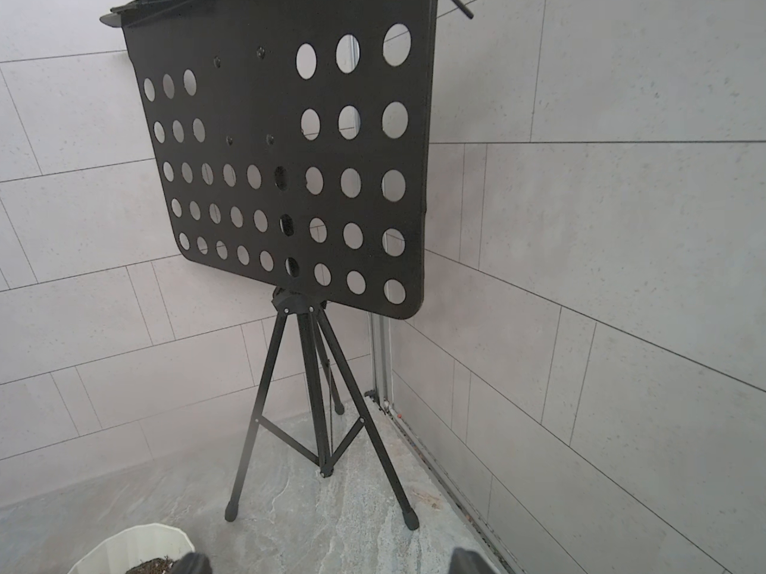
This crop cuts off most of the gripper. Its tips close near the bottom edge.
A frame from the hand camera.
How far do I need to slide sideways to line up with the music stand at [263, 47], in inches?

Left by 2.4 inches

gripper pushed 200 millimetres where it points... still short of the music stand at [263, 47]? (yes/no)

Yes

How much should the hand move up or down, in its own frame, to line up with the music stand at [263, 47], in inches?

Up by 5.8 inches

